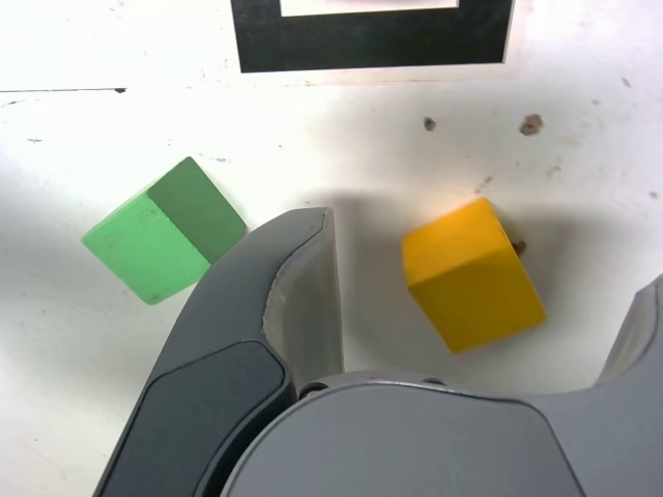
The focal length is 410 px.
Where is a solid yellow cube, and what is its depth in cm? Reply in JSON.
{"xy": [466, 276], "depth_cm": 14.5}
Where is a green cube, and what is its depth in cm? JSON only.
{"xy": [160, 242], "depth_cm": 15.4}
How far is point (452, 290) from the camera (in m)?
0.15
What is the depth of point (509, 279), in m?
0.14
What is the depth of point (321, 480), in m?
0.05
